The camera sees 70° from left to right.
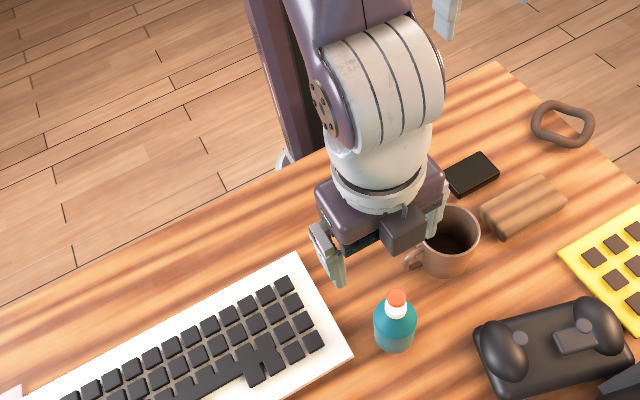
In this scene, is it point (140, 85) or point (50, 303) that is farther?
point (140, 85)

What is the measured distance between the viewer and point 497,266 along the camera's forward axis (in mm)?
739

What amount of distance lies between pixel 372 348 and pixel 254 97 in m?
1.548

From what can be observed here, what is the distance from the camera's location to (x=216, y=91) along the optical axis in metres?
2.082

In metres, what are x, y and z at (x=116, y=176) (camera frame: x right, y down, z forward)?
(-0.852, -0.098, 1.900)

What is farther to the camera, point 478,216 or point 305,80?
point 305,80

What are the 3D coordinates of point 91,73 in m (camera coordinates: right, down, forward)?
(-1.134, -0.628, 2.252)

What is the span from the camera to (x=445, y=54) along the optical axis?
6.641 ft

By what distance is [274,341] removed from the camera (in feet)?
2.309

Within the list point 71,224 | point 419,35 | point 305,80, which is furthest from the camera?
point 71,224

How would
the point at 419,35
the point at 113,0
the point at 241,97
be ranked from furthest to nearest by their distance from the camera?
the point at 113,0 → the point at 241,97 → the point at 419,35

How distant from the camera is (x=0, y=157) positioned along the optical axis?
80.20 inches

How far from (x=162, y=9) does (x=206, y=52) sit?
476 mm

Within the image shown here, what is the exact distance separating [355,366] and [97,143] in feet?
5.753

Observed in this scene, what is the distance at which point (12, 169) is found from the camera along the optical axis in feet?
6.534

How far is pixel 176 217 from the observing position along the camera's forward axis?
1.760 metres

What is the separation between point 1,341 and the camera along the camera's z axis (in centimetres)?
77.8

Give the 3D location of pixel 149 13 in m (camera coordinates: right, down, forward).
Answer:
(-0.918, -1.004, 2.443)

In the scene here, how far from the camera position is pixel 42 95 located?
221.4cm

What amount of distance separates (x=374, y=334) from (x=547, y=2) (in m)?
2.061

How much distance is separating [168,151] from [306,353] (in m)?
1.462

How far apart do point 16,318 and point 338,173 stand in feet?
2.474
